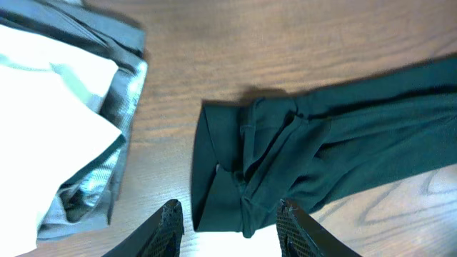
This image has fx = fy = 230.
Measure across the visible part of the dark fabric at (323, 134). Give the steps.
Real span ≈ 18.1 cm
Opposite edges: (315, 91), (336, 199)
Span in the image = √((336 - 315)² + (199 - 91)²) = 110 px
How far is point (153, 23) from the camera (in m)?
0.347
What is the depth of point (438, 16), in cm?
42.7
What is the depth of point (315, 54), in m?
0.389
